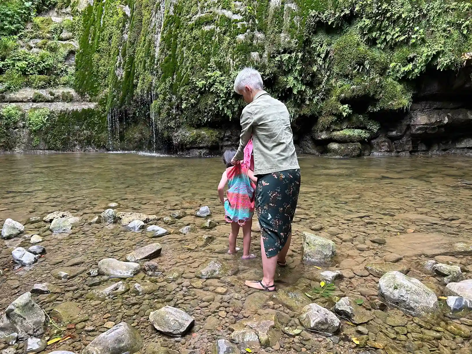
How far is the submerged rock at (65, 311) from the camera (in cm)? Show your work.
Opposite edges: (51, 316), (79, 303)
Real size ≈ 22.9 cm
Apparent size = √((79 - 51)² + (316 - 303)²) = 31 px
Focal length ≈ 300 px
Depth = focal length · real size / apparent size = 300 · 22.9 / 31 = 221.6 cm
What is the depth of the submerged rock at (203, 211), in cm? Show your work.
Opposite edges: (195, 213), (211, 213)
Real size ≈ 24.2 cm
Apparent size = 211 - 195 = 16 px
Depth = focal length · real size / apparent size = 300 · 24.2 / 16 = 453.8 cm
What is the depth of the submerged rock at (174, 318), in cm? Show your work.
Opposite edges: (150, 313), (189, 327)
Real size ≈ 29.4 cm
Apparent size = √((189 - 150)² + (327 - 313)²) = 41 px
Depth = focal length · real size / apparent size = 300 · 29.4 / 41 = 215.1 cm
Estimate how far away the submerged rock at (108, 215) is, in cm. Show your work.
Opposite edges: (100, 216), (116, 216)
Real size ≈ 21.8 cm
Apparent size = 116 - 100 = 16 px
Depth = focal length · real size / apparent size = 300 · 21.8 / 16 = 408.8 cm
